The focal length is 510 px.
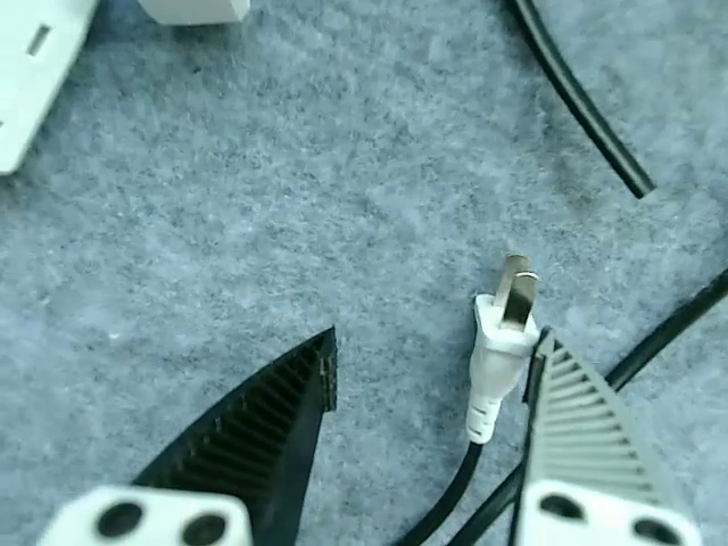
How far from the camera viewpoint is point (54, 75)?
0.11 metres

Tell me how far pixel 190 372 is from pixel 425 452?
0.07 meters

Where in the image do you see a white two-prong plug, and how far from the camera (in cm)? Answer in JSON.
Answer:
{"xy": [499, 347], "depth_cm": 12.6}

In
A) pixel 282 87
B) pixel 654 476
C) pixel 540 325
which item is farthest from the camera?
pixel 540 325

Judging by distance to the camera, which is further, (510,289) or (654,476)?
(510,289)

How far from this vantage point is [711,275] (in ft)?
0.47

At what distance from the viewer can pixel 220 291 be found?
0.14 meters

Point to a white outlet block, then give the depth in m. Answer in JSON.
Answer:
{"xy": [29, 51], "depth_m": 0.103}

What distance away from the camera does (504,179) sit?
5.22 inches

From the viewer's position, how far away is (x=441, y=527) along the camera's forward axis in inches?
6.53

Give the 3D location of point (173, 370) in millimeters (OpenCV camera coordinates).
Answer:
(-54, 28, 145)

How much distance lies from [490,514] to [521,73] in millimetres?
120

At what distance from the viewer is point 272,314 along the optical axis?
0.14 metres

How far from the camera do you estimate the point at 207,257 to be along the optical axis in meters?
0.14

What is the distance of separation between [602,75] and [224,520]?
0.13 meters

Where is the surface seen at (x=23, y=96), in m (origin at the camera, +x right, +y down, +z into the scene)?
(-0.071, -0.037, 0.107)

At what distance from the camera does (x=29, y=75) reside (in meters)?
0.10

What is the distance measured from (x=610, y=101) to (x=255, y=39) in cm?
8.8

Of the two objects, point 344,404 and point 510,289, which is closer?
point 510,289
